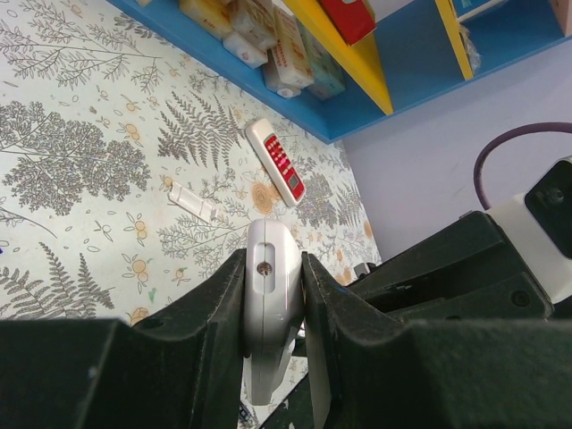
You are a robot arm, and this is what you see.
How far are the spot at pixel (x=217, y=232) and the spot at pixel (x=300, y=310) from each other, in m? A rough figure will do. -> Roughly 0.28 m.
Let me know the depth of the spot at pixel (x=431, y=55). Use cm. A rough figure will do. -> The spot at pixel (x=431, y=55) sits about 60 cm away.
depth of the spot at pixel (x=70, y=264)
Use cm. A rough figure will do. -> Maybe 25 cm.
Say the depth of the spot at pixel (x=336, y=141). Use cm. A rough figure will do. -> It's roughly 76 cm from the lens.
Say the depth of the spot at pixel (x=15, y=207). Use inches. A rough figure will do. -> The depth is 9 in.
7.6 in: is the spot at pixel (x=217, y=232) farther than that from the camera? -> Yes
